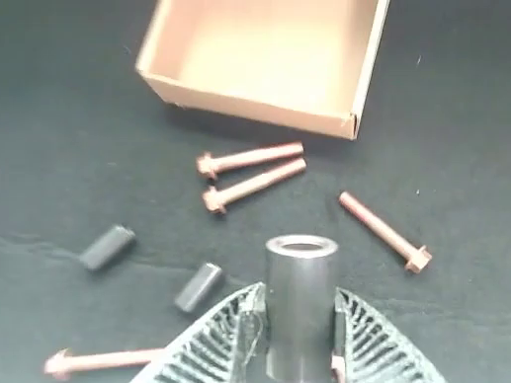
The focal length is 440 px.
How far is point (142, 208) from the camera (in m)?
0.33
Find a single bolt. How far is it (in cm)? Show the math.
Location: (383, 232)
Edges: (354, 196), (424, 267)
Span in pixels = sqrt((424 - 354)^2 + (267 - 196)^2) = 100 px
Physical span: about 7.0 cm
Distance from the camera = focal length * physical span / span in pixels = 440 * 7.0 / 100 = 30.8 cm
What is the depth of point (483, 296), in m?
0.30
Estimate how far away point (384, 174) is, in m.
0.32
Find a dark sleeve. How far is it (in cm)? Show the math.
Location: (300, 307)
Edges: (267, 309), (333, 311)
Span in pixels = sqrt((333 - 267)^2 + (311 - 309)^2) = 66 px
Physical span: about 1.9 cm
Distance from the camera = focal length * physical span / span in pixels = 440 * 1.9 / 66 = 12.7 cm
